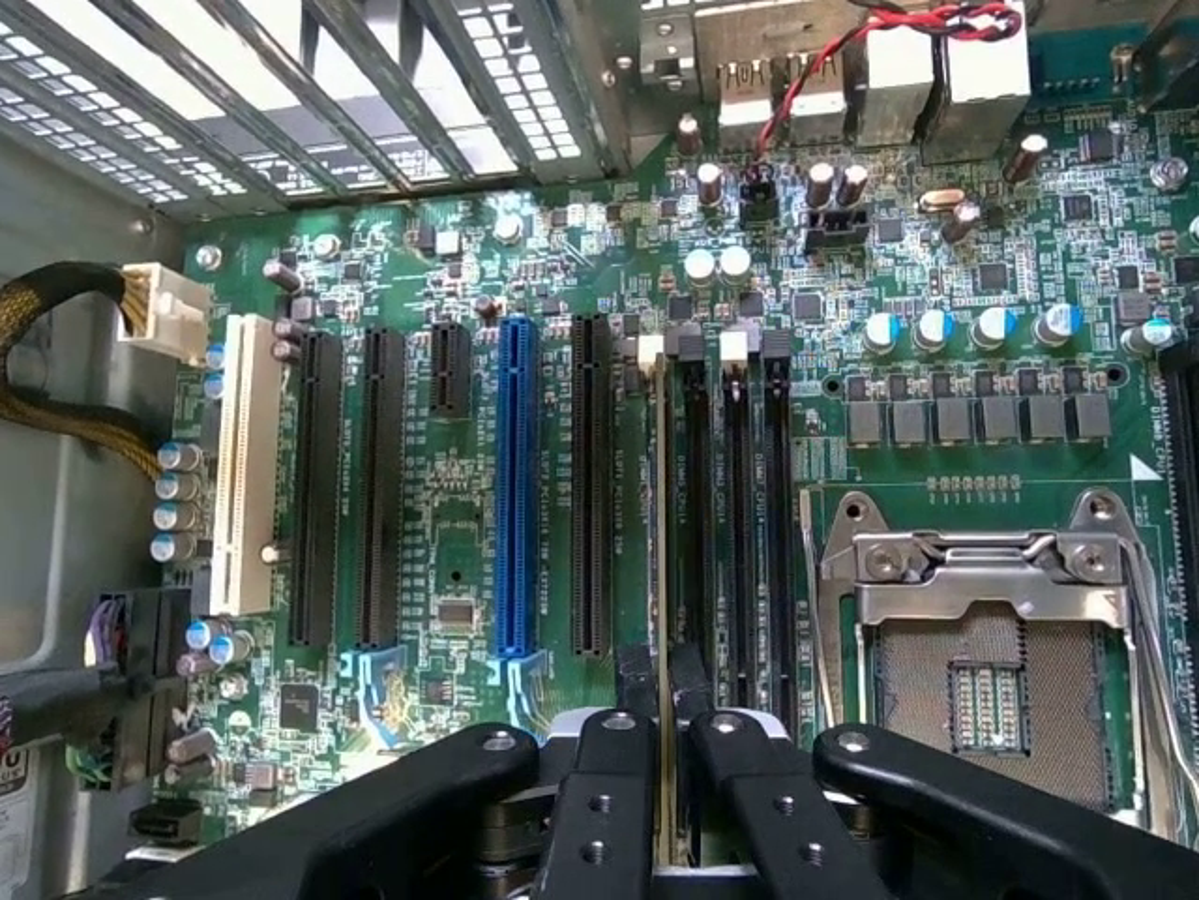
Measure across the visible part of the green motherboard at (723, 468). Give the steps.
Actual span ≈ 23.6 cm
Edges: (277, 481), (1170, 457)
Span in pixels = √((1170 - 277)² + (481 - 457)²) = 893 px
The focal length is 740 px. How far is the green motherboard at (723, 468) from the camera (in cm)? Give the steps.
Distance from the camera = focal length · actual span / span in pixels = 740 · 23.6 / 893 = 19.6 cm
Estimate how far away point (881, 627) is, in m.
0.178
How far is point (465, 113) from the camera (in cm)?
18.2
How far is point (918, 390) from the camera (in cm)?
18.6
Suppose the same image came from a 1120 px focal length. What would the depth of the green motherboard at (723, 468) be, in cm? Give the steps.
Distance from the camera = focal length · actual span / span in pixels = 1120 · 23.6 / 893 = 29.6 cm
